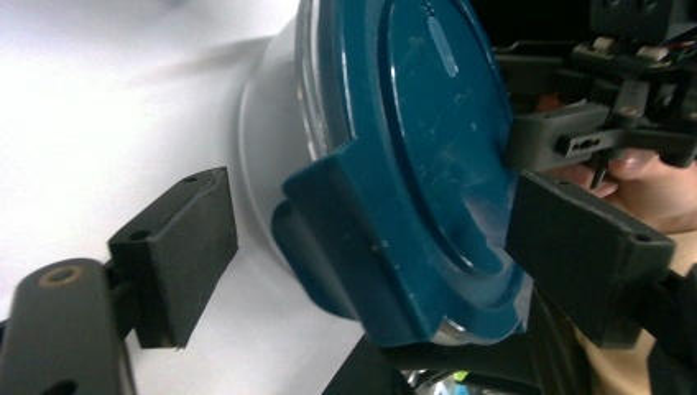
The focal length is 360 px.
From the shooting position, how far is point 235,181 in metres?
0.132

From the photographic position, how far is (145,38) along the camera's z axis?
11.7 centimetres

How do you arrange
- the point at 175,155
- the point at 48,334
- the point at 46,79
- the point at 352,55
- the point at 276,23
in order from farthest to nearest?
1. the point at 276,23
2. the point at 175,155
3. the point at 46,79
4. the point at 352,55
5. the point at 48,334

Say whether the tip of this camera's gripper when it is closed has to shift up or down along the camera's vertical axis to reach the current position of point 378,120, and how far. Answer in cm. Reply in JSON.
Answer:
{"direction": "up", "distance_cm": 2.0}

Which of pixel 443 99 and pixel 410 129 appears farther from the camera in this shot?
pixel 443 99

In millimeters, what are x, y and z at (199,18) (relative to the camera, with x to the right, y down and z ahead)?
(-56, -68, 134)

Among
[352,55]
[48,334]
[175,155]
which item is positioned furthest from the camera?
[175,155]

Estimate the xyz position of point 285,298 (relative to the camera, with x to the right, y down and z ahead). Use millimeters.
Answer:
(-25, 39, 139)

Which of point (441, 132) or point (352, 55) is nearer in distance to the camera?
point (352, 55)

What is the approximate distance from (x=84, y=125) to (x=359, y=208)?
0.271ft

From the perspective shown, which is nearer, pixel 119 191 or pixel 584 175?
pixel 119 191

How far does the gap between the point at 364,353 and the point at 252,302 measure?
68 mm

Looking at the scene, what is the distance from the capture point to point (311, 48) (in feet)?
0.245

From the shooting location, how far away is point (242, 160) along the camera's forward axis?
5.36 inches

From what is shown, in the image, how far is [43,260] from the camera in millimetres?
86

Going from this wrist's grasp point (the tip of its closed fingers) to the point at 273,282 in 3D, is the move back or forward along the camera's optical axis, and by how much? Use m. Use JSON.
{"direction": "forward", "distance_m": 0.025}

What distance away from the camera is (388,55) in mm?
93

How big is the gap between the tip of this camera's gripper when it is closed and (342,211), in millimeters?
38

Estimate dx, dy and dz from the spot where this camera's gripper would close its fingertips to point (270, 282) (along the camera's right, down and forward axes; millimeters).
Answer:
(-39, 30, 24)

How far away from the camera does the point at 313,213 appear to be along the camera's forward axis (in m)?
0.078

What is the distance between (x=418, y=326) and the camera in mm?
80

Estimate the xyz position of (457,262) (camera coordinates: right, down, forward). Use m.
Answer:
(0.030, 0.018, 0.098)

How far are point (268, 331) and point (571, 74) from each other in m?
0.200

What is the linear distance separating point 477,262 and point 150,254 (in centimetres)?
8.5

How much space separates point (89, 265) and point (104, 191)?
0.043m

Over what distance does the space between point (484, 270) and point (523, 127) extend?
0.066 metres

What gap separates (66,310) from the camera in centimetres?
5.4
